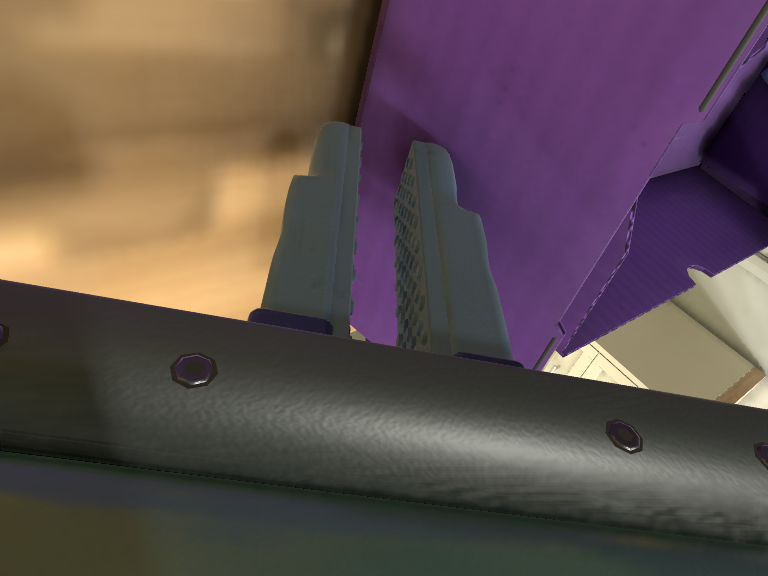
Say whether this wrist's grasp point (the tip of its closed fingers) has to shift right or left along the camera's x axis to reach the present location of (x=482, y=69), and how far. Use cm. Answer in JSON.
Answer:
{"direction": "right", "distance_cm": 2.4}

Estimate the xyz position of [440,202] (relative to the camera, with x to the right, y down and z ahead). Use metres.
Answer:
(0.012, -0.019, 0.122)

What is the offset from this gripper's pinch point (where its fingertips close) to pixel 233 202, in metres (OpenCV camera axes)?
(-0.047, 0.005, 0.030)

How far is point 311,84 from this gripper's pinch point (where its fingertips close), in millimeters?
39

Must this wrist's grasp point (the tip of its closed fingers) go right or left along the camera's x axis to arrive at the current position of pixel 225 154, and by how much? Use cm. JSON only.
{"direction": "left", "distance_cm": 4.5}

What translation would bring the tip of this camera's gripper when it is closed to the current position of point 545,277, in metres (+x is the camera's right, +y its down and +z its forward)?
(0.042, 0.030, -0.008)

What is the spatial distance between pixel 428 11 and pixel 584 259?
7.0 cm

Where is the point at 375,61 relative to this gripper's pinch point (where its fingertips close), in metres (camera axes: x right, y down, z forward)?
(-0.001, -0.028, 0.001)

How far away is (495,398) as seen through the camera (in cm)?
6.7

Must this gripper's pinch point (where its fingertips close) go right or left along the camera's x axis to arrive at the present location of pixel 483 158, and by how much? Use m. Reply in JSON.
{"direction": "right", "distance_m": 0.026}

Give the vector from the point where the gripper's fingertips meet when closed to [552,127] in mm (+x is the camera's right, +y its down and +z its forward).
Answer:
(39, -3, -24)

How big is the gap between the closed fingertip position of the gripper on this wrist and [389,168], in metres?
0.012

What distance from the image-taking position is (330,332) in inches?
3.23

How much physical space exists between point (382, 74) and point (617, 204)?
0.070m

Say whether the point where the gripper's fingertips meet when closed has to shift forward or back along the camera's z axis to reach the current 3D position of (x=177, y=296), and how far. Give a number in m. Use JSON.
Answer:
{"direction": "forward", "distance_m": 0.042}

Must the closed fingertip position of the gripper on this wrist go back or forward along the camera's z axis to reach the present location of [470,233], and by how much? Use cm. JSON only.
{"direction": "back", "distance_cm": 3.3}

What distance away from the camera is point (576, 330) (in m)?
0.224

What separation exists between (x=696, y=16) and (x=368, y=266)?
11.1 cm

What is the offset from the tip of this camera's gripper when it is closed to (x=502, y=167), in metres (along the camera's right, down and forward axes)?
(0.030, 0.003, -0.012)

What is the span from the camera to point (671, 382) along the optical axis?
160.0 centimetres
